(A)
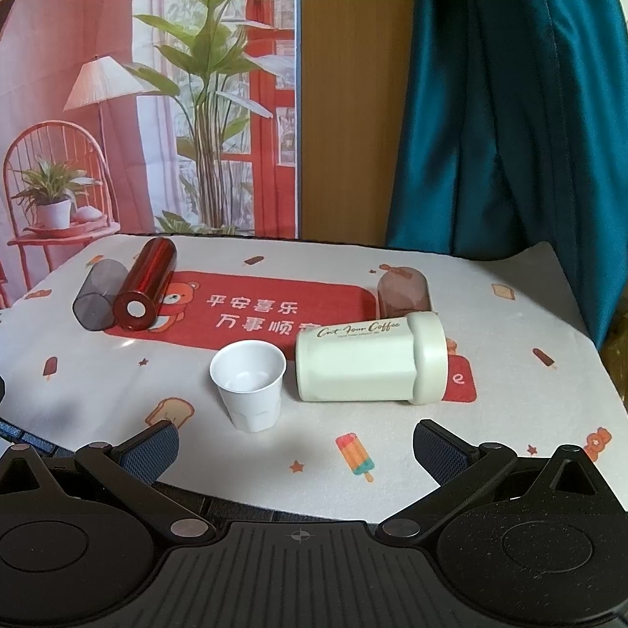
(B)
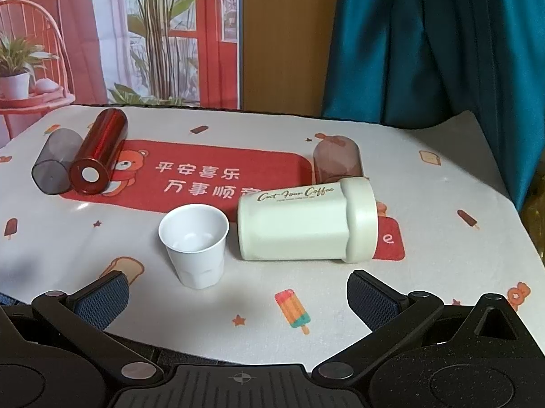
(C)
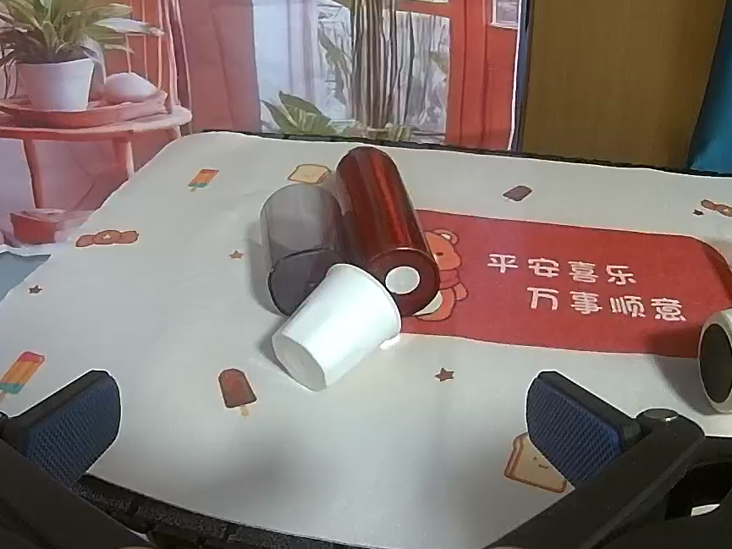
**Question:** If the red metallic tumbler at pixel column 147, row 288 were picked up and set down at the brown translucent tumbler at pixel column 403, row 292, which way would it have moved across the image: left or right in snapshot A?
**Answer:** right

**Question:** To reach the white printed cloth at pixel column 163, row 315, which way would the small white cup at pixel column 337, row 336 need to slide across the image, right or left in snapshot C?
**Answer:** left

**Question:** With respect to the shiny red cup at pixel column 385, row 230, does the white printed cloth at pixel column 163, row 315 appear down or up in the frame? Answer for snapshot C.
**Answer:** down

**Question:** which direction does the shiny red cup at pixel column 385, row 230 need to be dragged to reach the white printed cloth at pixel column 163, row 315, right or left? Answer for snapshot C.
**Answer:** left

